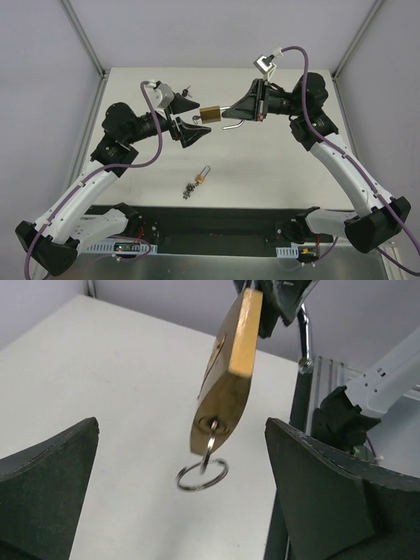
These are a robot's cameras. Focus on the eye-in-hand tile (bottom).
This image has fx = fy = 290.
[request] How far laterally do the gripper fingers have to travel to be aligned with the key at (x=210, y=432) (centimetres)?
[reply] right: 1.3 cm
